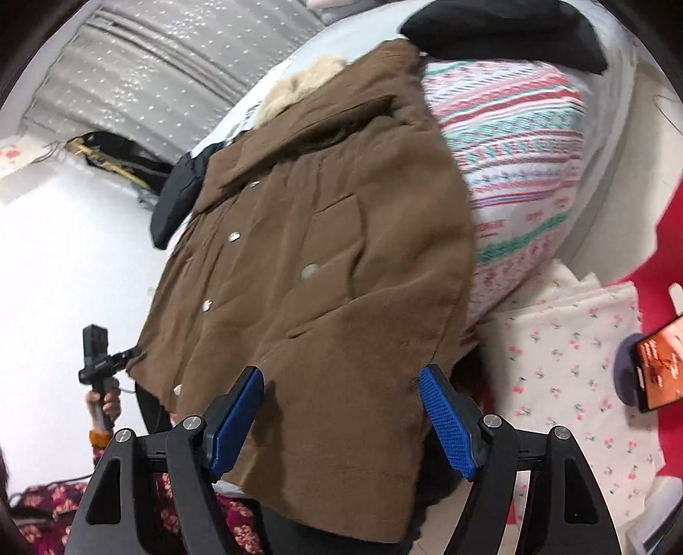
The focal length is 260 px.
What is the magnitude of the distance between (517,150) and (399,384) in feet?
0.657

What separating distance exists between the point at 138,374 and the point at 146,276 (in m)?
1.396

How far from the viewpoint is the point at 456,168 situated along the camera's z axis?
17.4cm

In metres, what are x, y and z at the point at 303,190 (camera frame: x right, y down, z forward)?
(-0.044, -0.123, 0.280)

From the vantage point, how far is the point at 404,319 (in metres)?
0.138

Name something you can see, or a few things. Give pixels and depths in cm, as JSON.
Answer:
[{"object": "striped pink-and-green bedspread", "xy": [512, 162], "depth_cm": 15.5}]

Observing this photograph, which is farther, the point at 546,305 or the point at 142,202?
the point at 142,202

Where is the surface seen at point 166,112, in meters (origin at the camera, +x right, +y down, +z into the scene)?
(-1.554, -1.651, 1.487)

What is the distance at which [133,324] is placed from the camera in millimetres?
1100

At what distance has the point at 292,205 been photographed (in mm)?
280

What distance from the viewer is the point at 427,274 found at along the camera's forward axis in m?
0.150

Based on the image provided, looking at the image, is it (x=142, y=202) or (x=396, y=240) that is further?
(x=142, y=202)

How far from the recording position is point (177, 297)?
0.408m

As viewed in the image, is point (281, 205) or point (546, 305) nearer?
point (546, 305)

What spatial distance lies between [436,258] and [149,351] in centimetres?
50.1

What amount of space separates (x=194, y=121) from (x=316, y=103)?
2279mm

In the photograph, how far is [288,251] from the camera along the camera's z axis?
24.9cm

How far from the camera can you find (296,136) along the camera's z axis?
0.319 m
